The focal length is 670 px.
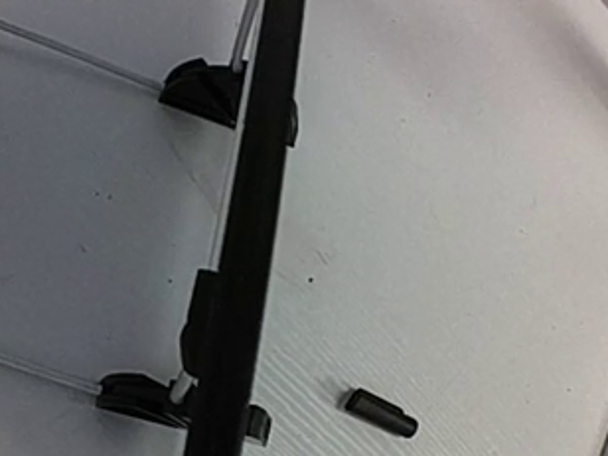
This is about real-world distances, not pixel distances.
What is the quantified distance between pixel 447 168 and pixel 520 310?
4.12 inches

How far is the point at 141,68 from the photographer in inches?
13.35

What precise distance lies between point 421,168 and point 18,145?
9.70 inches

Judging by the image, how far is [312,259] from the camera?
0.353 m

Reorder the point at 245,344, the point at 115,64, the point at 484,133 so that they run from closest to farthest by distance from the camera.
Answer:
the point at 245,344 < the point at 115,64 < the point at 484,133

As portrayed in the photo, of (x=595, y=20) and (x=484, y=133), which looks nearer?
(x=484, y=133)

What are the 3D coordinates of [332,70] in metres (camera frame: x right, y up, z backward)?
(0.019, 0.098, -0.414)

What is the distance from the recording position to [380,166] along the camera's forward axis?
1.325 ft

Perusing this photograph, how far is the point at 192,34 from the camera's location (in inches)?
14.41

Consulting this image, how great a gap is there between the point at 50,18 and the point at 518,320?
336 millimetres

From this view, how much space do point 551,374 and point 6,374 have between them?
1.113 ft

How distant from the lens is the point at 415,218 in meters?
0.404

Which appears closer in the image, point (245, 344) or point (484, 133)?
point (245, 344)

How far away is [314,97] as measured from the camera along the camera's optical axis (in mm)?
397

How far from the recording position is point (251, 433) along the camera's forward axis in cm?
28.8

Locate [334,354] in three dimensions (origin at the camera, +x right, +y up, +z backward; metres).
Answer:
(0.016, -0.064, -0.339)

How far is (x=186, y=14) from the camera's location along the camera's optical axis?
0.369 m

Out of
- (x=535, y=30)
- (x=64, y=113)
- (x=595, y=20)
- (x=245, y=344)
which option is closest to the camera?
(x=245, y=344)

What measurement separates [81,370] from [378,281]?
0.171 metres

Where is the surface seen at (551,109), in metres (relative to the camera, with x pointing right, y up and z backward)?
(0.213, 0.099, -0.544)

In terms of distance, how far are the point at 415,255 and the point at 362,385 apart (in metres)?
0.090

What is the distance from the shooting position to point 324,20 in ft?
1.407

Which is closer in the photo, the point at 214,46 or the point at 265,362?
the point at 265,362
